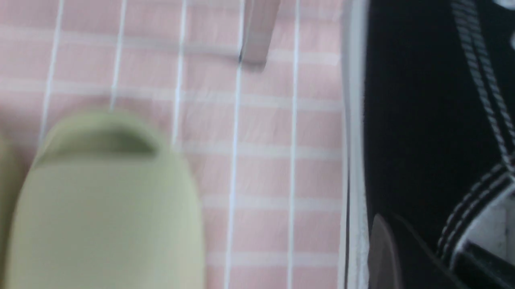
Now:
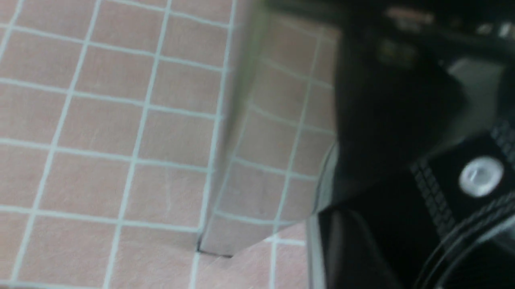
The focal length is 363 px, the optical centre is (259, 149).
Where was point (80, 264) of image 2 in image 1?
[153, 84]
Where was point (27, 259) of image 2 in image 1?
[117, 82]
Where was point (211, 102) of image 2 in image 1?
out of view
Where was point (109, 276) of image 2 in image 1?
[174, 91]
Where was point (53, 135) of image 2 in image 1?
out of view
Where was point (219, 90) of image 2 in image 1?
out of view
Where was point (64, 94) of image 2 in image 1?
out of view
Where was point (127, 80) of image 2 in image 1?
out of view
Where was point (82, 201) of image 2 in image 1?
[146, 42]
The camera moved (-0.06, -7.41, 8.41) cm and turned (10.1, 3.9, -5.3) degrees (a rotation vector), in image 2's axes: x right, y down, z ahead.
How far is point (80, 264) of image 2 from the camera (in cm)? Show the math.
In image 1: (153, 84)
Lens distortion: small
Corrected for the turn = (153, 84) rotated by (-10.1, -3.9, 5.3) degrees = (131, 137)
Disparity in y = 137 − 264 = -127 px
Pixels from centre = 137 − 149 = -12 px
Depth = (focal length × move down − pixels from centre × move ahead) / disparity = (363 × (-7.41) − (-12) × 8.41) / (-127) = (-2689.83 − (-100.92)) / (-127) = -2588.91 / (-127) = 20.4 cm
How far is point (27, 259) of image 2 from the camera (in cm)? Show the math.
In image 1: (117, 82)
Lens distortion: small
Corrected for the turn = (117, 82) rotated by (-10.1, -3.9, 5.3) degrees = (95, 132)
Disparity in y = 132 − 259 = -127 px
Pixels from centre = 132 − 149 = -17 px
Depth = (focal length × move down − pixels from centre × move ahead) / disparity = (363 × (-7.41) − (-17) × 8.41) / (-127) = (-2689.83 − (-142.97)) / (-127) = -2546.86 / (-127) = 20.1 cm
